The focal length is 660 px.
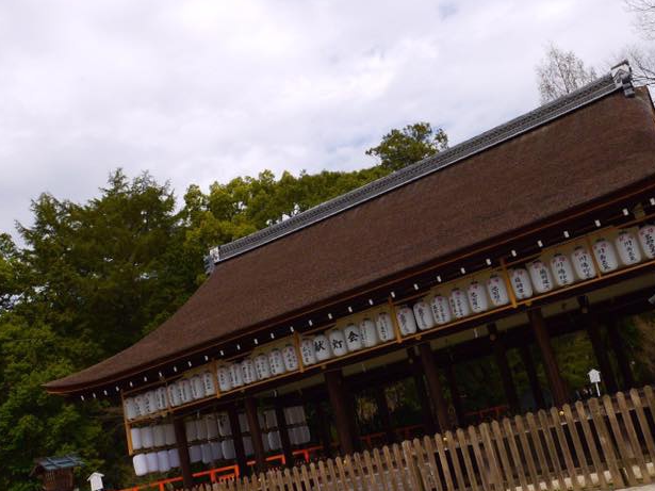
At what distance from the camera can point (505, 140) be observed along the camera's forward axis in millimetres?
14268

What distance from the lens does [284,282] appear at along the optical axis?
14.0 meters

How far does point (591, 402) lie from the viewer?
335 inches

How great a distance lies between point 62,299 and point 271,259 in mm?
19323

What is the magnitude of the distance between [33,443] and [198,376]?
15.5 metres

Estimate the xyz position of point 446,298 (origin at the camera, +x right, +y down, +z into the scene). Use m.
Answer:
(1.96, 0.87, 10.76)

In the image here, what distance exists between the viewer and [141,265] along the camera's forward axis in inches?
1298

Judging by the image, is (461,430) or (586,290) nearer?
(461,430)

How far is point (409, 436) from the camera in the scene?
19.4 meters

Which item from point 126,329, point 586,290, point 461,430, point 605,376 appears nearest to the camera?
point 461,430

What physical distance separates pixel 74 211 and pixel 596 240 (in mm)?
31616

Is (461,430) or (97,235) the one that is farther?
(97,235)

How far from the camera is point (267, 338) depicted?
12496mm

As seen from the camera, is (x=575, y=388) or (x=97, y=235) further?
(x=97, y=235)

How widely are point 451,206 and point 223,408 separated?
7.62 metres

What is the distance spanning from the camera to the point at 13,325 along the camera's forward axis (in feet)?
91.0

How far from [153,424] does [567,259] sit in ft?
32.8

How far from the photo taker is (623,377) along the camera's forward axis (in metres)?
13.7

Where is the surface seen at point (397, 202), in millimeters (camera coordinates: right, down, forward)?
(1616, -981, 15006)

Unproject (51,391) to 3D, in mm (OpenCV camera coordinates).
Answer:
(-5854, 3094, 14034)

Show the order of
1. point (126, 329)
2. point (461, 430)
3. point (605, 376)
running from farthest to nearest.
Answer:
1. point (126, 329)
2. point (605, 376)
3. point (461, 430)

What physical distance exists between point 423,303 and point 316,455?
1097cm

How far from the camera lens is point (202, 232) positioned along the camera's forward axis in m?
32.1
